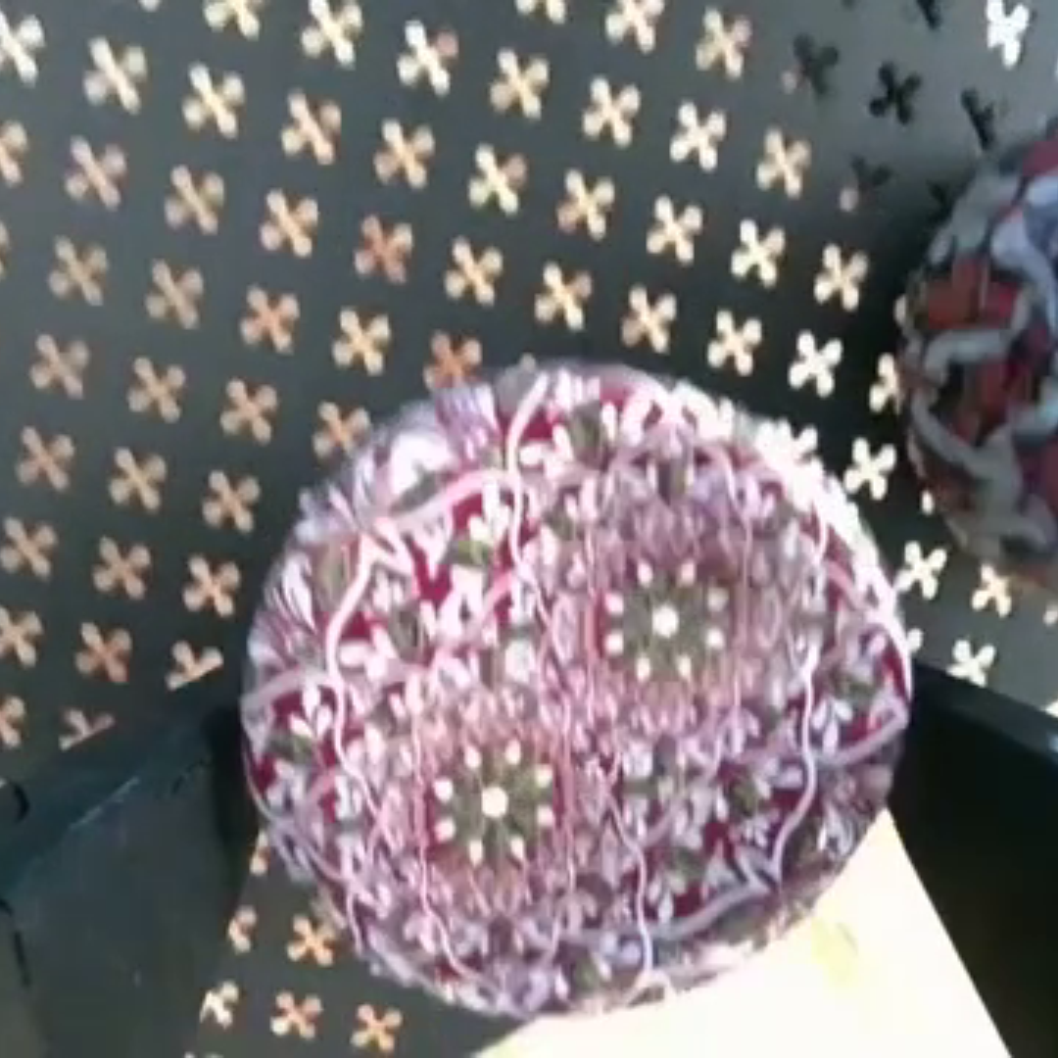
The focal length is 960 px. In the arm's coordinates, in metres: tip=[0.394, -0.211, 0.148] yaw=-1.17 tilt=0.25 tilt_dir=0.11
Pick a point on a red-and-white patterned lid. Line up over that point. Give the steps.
Red-and-white patterned lid: at (571, 692)
Going straight down, the gripper lands at: (593, 690)
Error right in the picture ≈ -0.005 m
Error up in the picture ≈ 0.008 m
Picture right, in the arm's axes = (cos(yaw), sin(yaw)) = (cos(-1.17), sin(-1.17)) = (0.390, -0.921)
Picture up, in the arm's axes = (-sin(yaw), cos(yaw)) = (0.921, 0.390)
Move = error right × picture right + error up × picture up = -0.005 × (0.390, -0.921) + 0.008 × (0.921, 0.390) = (0.005, 0.008) m
Goal = tip + move = (0.394, -0.211) + (0.005, 0.008) = (0.399, -0.203) m
Distance to move = √(0.005² + 0.008²) = 0.009 m
Already lined up (within 0.02 m)? 0.009 < 0.02, so yes
